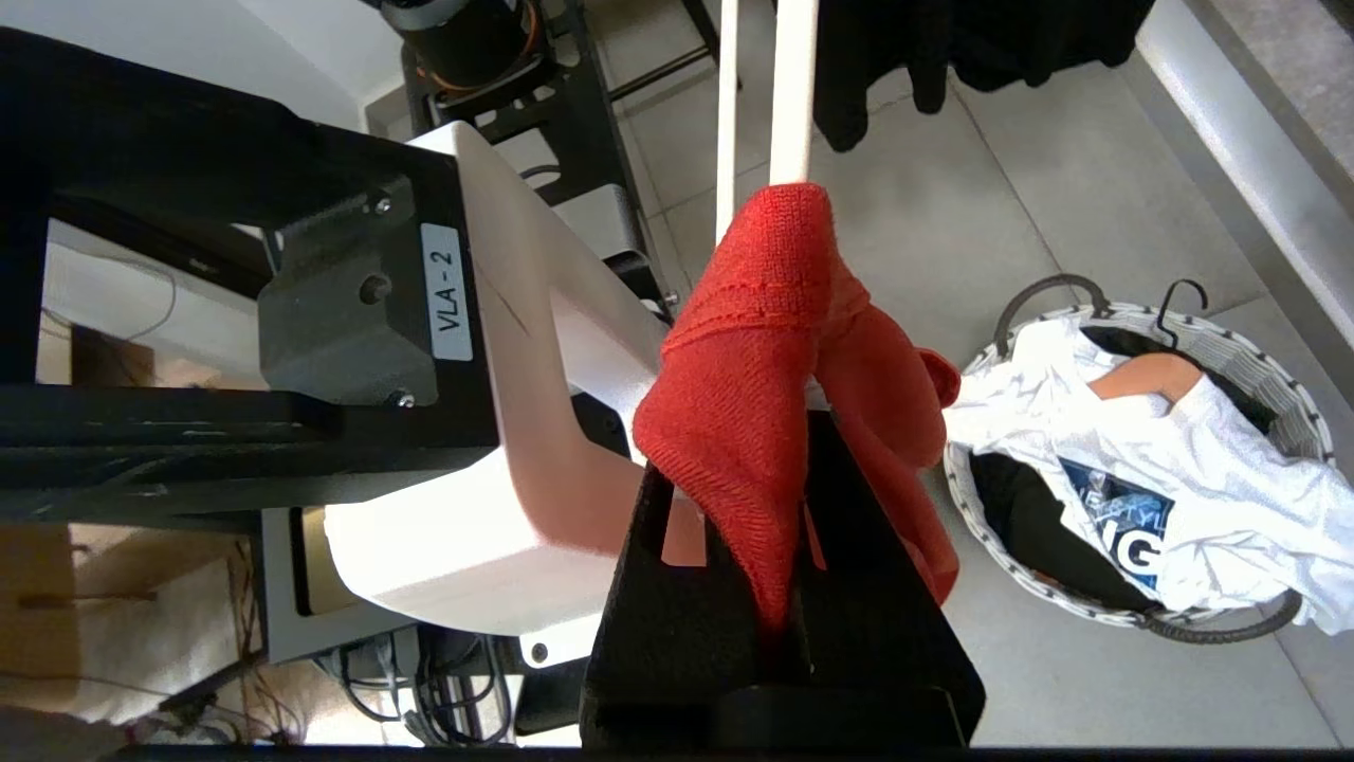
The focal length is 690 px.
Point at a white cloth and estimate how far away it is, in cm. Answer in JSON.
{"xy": [1220, 516], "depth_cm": 67.0}
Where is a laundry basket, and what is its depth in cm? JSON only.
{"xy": [1214, 345], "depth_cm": 76.2}
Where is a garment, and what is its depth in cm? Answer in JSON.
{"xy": [1008, 40], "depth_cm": 65.3}
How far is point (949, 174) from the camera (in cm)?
124.7
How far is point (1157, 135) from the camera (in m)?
1.138
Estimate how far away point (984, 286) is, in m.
1.173
